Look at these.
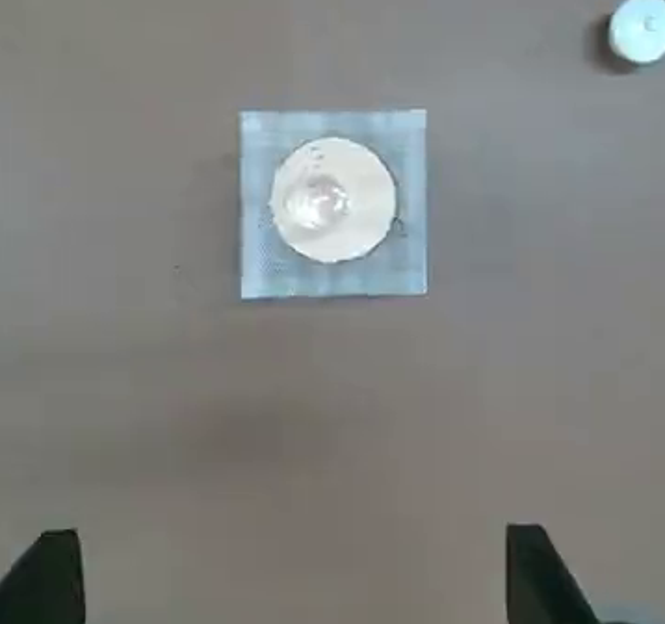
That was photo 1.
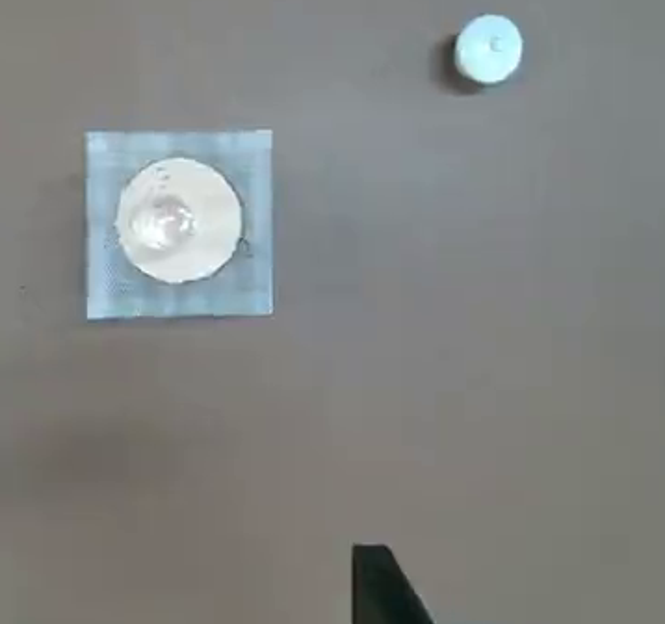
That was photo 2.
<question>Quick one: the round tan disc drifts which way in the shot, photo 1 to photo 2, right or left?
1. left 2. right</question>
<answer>1</answer>
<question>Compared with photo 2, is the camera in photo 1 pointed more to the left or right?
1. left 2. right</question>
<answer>1</answer>
